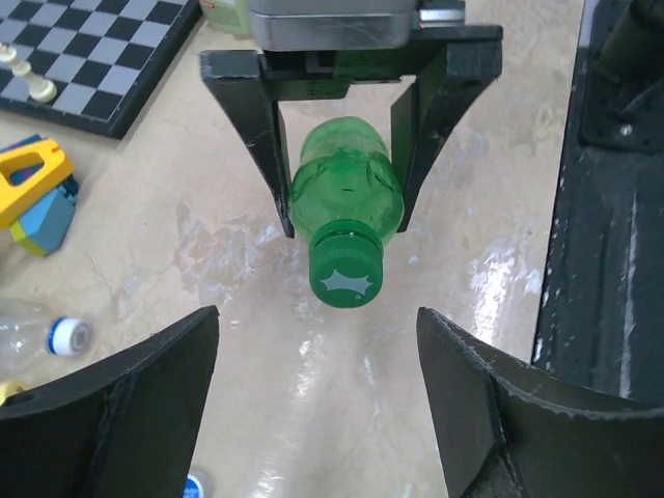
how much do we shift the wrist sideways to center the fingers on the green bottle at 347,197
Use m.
right 0.012 meters

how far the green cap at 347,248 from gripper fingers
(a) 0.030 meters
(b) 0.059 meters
a

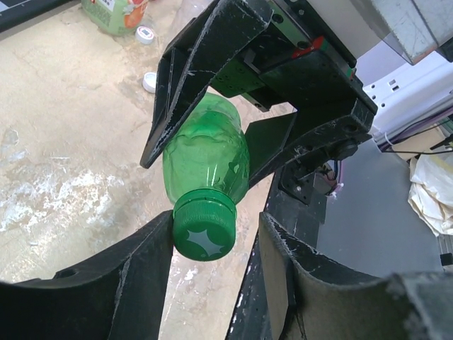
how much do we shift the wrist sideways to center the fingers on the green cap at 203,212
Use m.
left 0.004 meters

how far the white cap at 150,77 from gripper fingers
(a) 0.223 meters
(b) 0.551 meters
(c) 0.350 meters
c

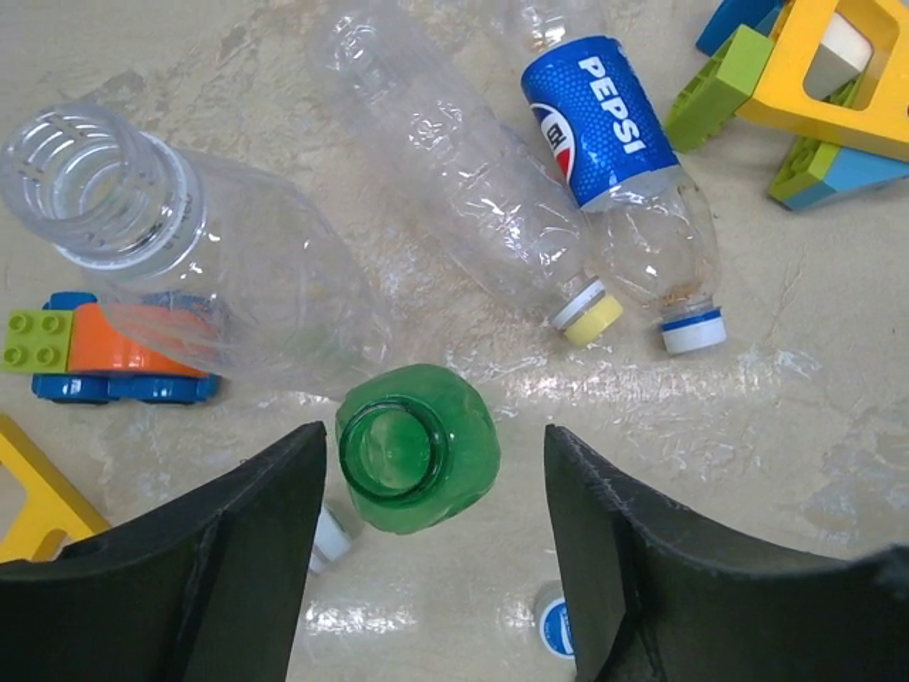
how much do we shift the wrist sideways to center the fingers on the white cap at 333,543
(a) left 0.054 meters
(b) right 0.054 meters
a

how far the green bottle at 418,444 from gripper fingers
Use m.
0.006 meters

